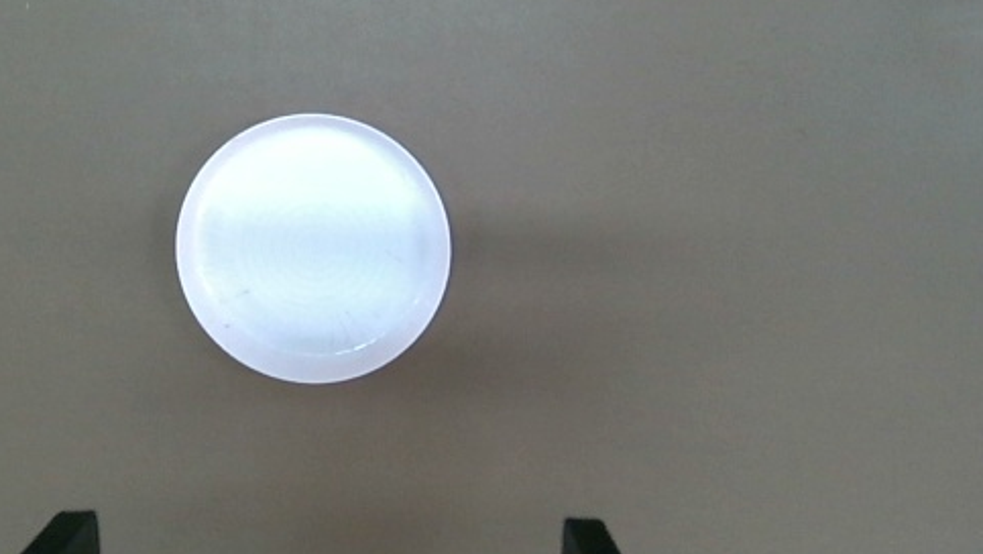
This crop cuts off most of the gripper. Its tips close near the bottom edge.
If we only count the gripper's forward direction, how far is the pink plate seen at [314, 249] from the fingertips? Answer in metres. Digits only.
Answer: 0.390
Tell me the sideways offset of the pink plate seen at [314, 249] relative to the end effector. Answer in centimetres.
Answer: left 3.8
